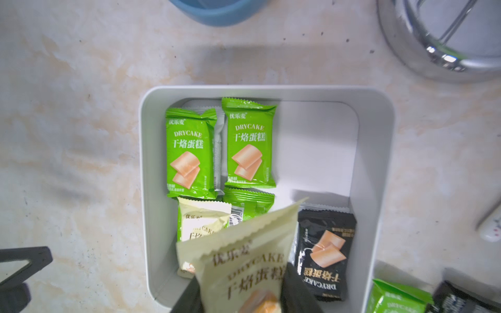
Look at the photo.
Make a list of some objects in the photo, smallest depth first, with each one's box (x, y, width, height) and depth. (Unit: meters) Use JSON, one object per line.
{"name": "blue bowl", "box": [170, 0, 98, 27], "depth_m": 0.131}
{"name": "black snack packet", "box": [295, 210, 61, 92], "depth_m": 0.150}
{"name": "green snack packet", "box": [165, 108, 52, 91], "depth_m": 0.159}
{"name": "green snack packet", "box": [222, 98, 54, 90], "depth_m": 0.162}
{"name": "green snack packet", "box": [366, 279, 68, 34], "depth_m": 0.169}
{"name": "white plastic bin", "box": [139, 85, 256, 228], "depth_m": 0.171}
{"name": "green snack packet", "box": [223, 187, 52, 39], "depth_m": 0.176}

